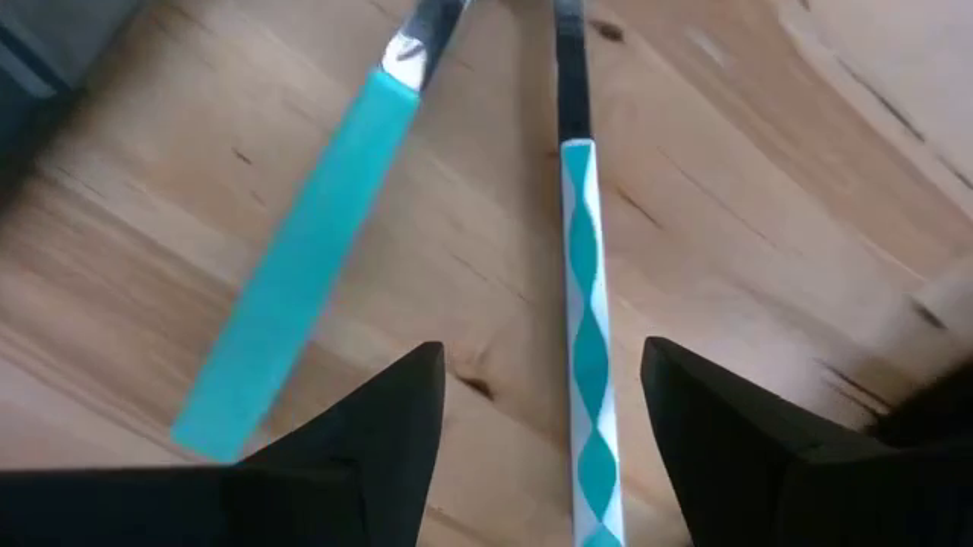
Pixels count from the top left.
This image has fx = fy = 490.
Rotate the picture 270 degrees clockwise. Does the teal-and-white striped handle @ x=589, y=278 end up below or above the plain teal handle @ x=268, y=328?
[A] below [B] above
-> B
In image pixel coordinates, with x growing rightward, does the teal-and-white striped handle @ x=589, y=278 have a larger x value than the plain teal handle @ x=268, y=328?
[A] yes [B] no
-> A
